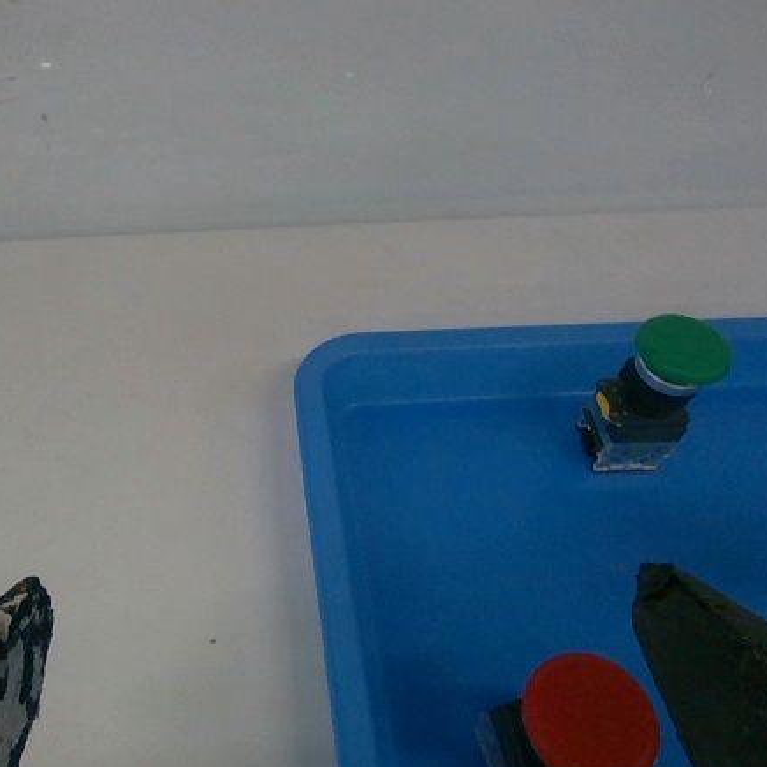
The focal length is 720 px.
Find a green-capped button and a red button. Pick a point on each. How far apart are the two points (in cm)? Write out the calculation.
Green-capped button: at (685, 352), depth ~ 28.7 cm
Red button: at (591, 722), depth ~ 19.9 cm
Difference in the image plane ~ 13.7 cm
Depth difference = 28.7 - 19.9 = 8.8 cm
Total distance = sqrt(difference in the image plane**2 + depth difference**2) = sqrt(13.7**2 + 8.8**2) = 16.3 cm
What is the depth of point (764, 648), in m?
0.08
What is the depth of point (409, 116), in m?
0.44
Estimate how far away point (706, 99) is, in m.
0.46
